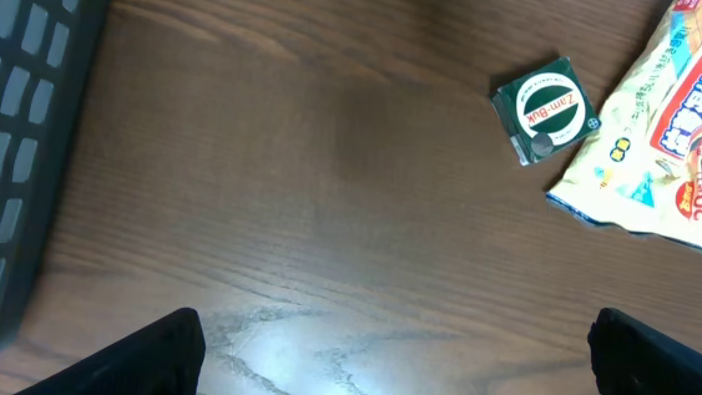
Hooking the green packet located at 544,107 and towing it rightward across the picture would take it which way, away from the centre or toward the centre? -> Away from the centre
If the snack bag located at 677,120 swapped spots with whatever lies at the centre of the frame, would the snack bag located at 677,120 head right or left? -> Left
